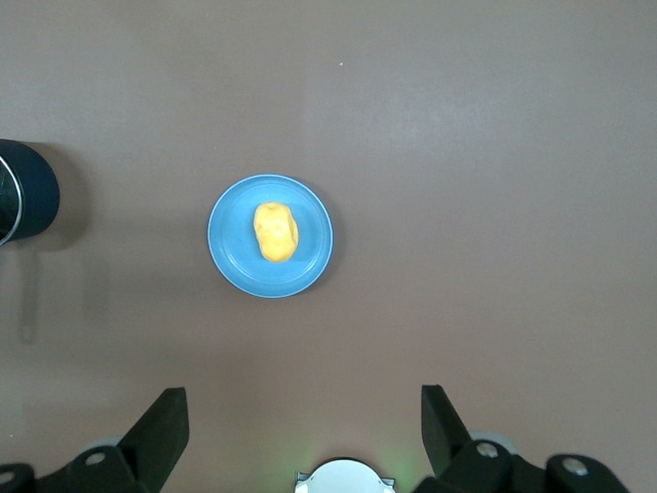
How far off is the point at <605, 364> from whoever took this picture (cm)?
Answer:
The depth is 66.7 cm.
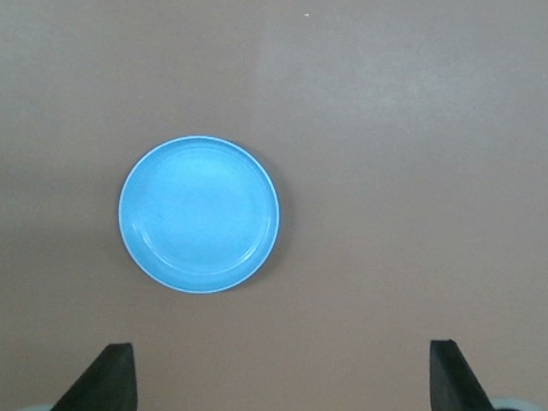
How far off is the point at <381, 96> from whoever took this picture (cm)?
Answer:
The depth is 61.7 cm.
